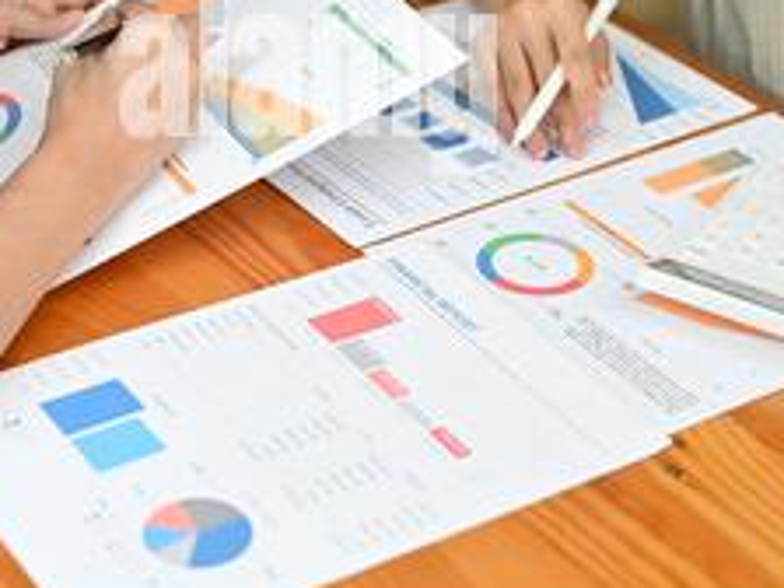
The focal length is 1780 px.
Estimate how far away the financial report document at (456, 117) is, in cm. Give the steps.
Edge pixels: (269, 184), (659, 48)
Real span ≈ 27.8 cm
Apparent span = √((659 − 269)² + (184 − 48)²) = 413 px
Depth = focal length × real span / apparent span = 1780 × 27.8 / 413 = 119.8 cm
